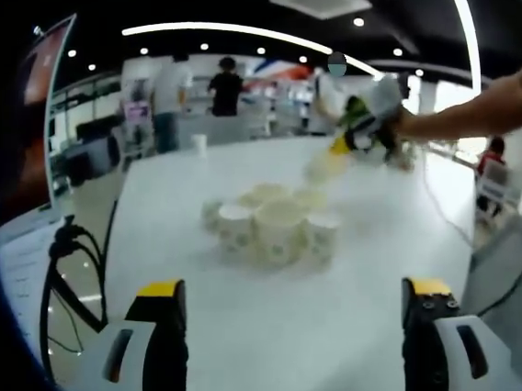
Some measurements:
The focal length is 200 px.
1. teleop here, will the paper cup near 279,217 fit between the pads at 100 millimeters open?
yes
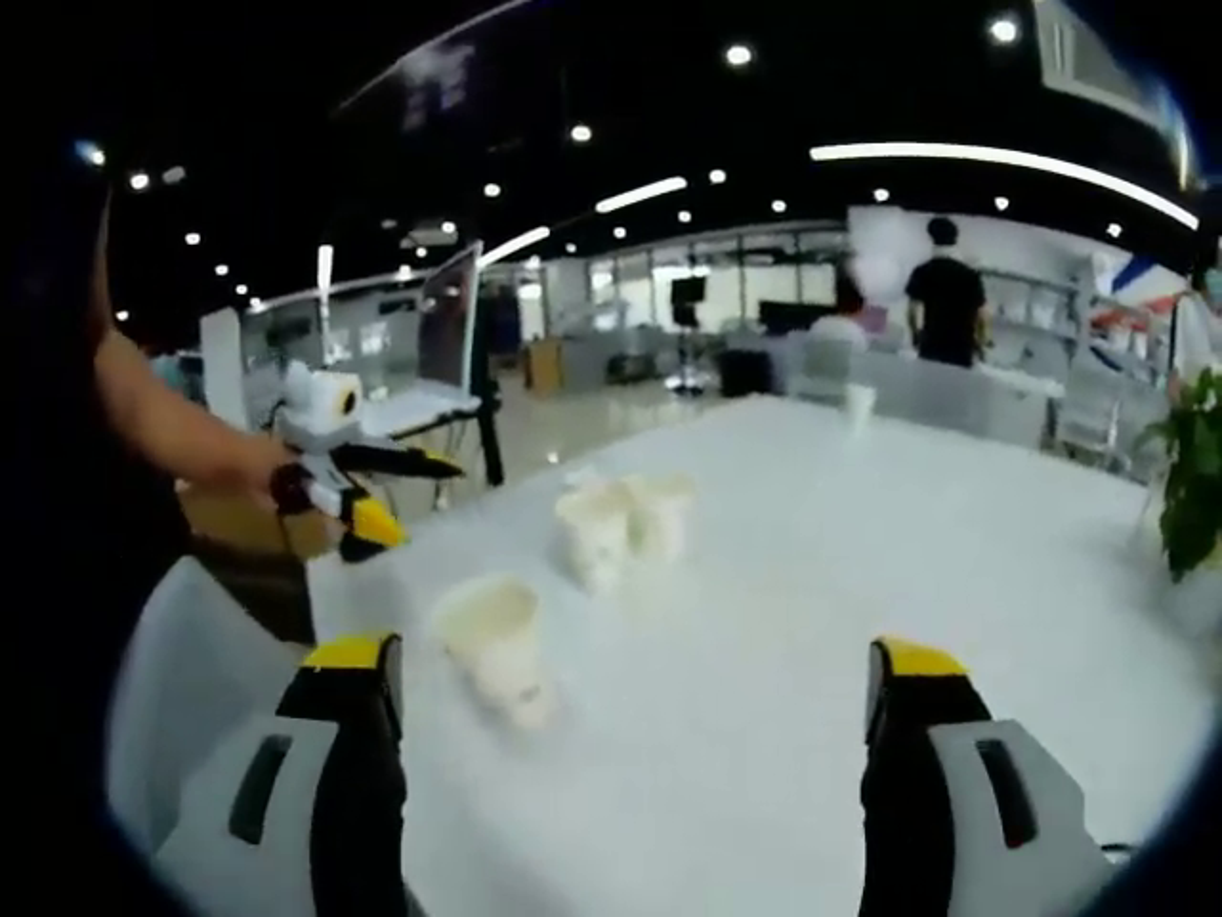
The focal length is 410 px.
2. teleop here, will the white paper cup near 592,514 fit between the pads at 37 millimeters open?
no
